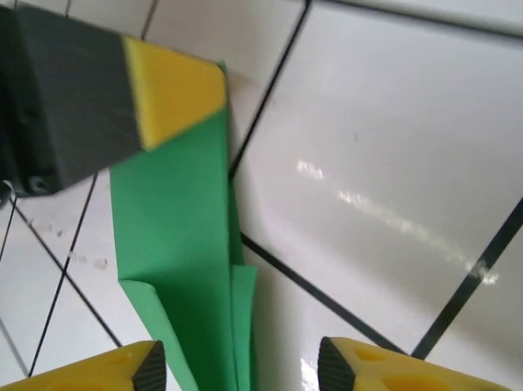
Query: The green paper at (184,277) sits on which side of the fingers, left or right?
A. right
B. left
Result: B
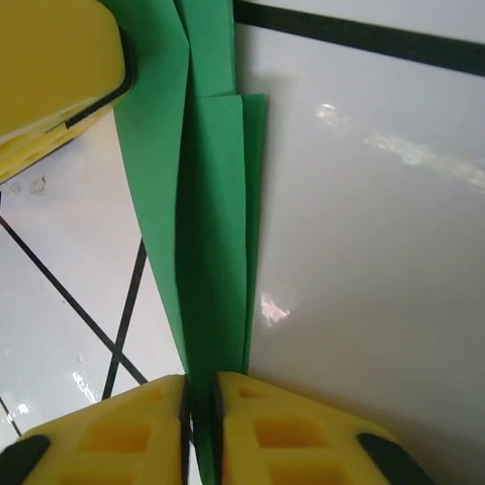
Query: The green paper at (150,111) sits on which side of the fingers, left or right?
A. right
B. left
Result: B
